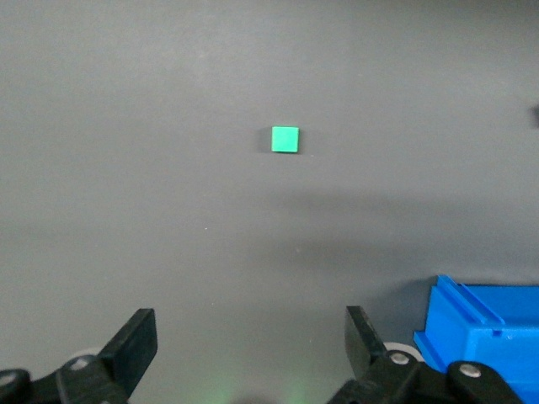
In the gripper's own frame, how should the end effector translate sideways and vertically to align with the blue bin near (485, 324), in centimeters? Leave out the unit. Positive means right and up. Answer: 28.6, -11.4
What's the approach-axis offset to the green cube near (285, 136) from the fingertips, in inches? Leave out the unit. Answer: 12.9
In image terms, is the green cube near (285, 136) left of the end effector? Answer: No
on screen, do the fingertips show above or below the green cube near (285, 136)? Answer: Below
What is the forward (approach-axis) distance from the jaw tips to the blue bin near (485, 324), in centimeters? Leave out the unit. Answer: 24.6
